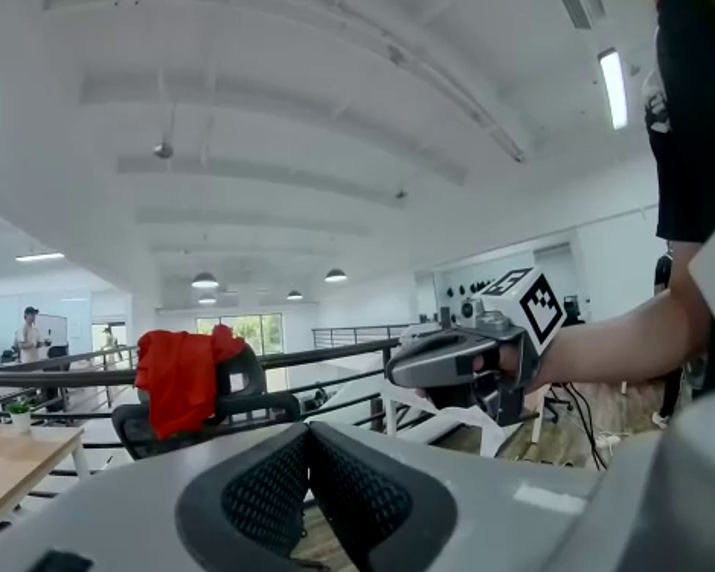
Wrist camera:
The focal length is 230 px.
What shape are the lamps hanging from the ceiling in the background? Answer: They are dome-shaped.
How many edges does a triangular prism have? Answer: Nine
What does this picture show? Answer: A wide-angle view from a gripper inside a bright white room with railings, hanging lamps, a red cloth draped over a chair, and a person's arm holding a device with printed black-and-white markers.
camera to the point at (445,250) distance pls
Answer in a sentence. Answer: The point at (445,250) has a depth from the camera of 5.17 metres.
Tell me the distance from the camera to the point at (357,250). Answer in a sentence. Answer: By my estimate, the point at (357,250) is 6.99 metres from the camera.
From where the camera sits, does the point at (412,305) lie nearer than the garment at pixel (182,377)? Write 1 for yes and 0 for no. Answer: 0
